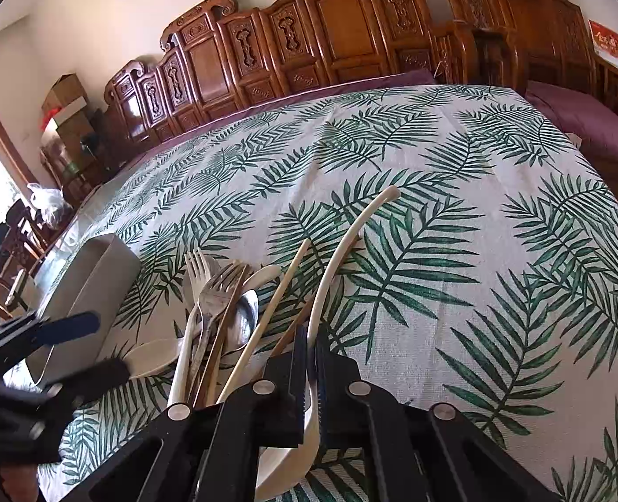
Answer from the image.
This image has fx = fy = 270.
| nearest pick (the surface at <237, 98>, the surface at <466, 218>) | the surface at <466, 218> |
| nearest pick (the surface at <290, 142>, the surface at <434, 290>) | the surface at <434, 290> |
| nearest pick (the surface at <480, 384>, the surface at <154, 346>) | the surface at <480, 384> |
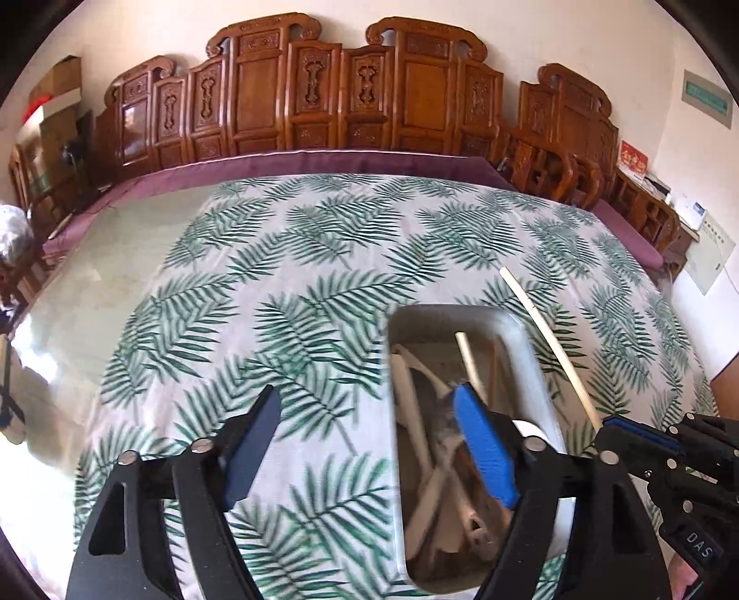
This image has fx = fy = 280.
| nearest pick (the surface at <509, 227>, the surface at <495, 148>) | the surface at <509, 227> |
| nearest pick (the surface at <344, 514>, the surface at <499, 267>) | the surface at <344, 514> |
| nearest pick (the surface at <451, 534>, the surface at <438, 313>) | the surface at <451, 534> |
